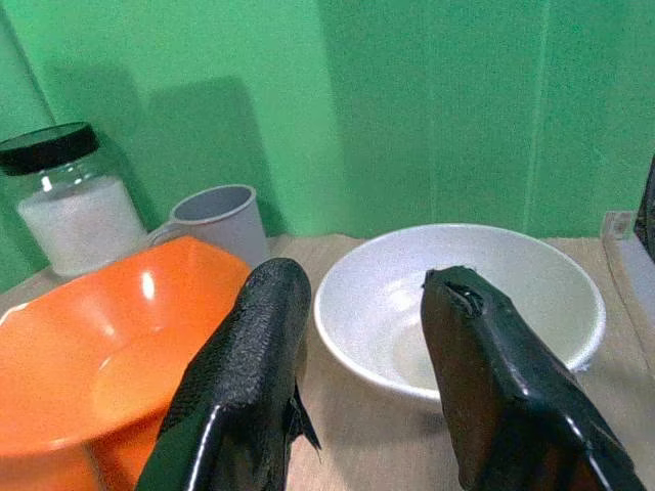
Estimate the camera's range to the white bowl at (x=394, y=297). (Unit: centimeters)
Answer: Roughly 31.4 cm.
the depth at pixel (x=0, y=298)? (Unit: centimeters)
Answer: Roughly 44.2 cm.
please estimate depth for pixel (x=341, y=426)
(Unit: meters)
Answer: Roughly 0.257 m.
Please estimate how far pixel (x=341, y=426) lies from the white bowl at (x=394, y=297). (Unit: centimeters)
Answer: Roughly 10.1 cm.
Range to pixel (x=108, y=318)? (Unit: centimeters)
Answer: Roughly 33.0 cm.
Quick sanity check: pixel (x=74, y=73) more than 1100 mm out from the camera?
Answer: No.
